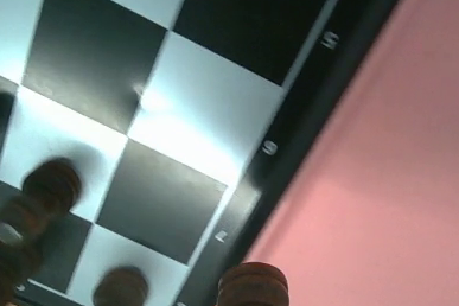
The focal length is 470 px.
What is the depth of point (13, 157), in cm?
13.4
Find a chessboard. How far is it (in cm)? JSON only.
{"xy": [173, 49], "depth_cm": 11.7}
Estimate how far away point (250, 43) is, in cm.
11.5
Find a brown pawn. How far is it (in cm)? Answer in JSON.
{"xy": [253, 298], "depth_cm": 10.1}
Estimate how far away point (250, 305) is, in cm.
10.0
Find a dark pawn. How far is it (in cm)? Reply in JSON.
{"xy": [52, 187], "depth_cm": 12.9}
